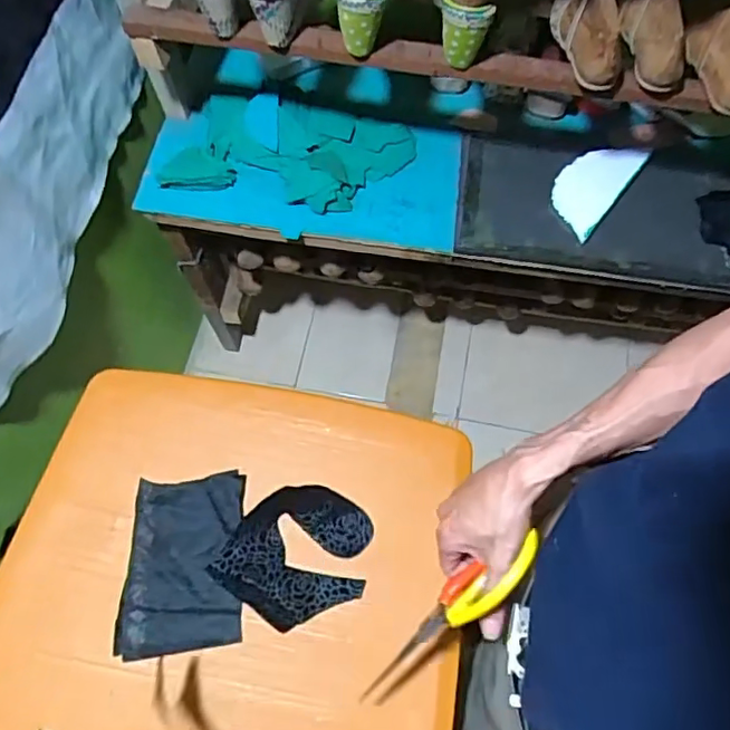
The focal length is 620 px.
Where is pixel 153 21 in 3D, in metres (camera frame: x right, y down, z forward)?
(-0.277, -0.452, 0.800)

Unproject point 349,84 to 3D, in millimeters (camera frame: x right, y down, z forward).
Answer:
(-26, -510, 1092)

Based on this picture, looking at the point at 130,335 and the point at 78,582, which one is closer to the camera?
the point at 78,582

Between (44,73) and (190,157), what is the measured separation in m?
0.249

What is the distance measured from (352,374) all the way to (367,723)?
3.274ft

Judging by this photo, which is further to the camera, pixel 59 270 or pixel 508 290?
pixel 508 290

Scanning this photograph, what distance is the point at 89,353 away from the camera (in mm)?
1445

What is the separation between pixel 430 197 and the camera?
102.5 centimetres

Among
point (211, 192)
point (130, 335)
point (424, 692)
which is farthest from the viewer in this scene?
point (130, 335)

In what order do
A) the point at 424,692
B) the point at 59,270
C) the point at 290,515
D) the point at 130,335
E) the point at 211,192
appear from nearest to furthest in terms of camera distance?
the point at 424,692
the point at 290,515
the point at 59,270
the point at 211,192
the point at 130,335

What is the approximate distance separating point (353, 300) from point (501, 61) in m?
0.915

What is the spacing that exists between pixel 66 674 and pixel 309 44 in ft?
2.515

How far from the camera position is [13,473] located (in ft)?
3.077

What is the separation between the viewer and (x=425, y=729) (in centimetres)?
63.6

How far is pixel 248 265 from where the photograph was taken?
1.214 metres

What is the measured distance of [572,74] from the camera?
2.515 ft

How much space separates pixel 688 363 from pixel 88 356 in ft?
4.288

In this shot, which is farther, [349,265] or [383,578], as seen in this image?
[349,265]

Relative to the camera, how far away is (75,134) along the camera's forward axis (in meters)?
0.880

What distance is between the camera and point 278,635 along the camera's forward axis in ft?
2.188

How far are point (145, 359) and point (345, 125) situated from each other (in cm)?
79.5

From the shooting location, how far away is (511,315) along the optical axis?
1.384m

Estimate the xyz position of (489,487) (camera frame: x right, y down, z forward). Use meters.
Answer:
(0.107, 0.102, 0.535)
